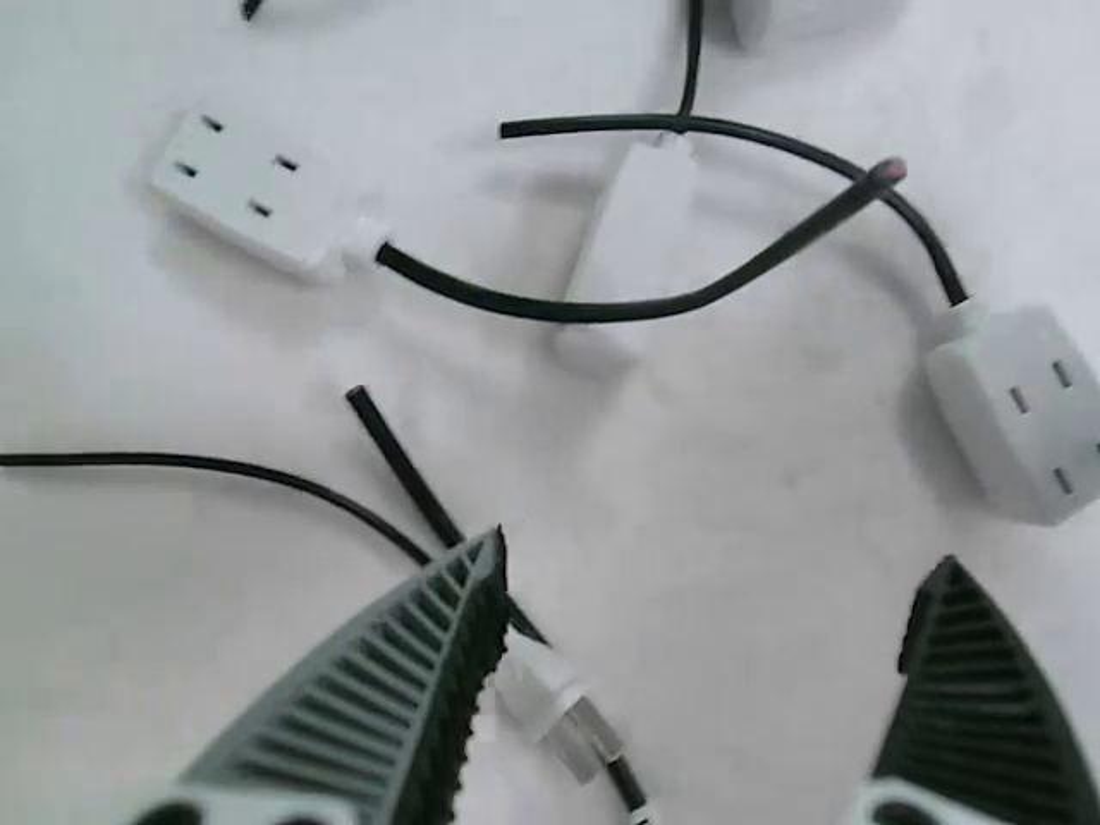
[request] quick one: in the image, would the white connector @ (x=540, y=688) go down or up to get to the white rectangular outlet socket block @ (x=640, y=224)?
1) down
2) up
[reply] 2)
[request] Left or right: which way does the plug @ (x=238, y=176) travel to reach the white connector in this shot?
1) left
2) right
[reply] 2)
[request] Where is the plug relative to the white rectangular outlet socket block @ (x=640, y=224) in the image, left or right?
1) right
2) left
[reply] 2)
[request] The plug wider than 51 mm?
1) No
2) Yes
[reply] 1)
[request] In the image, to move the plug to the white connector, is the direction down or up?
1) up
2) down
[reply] 2)
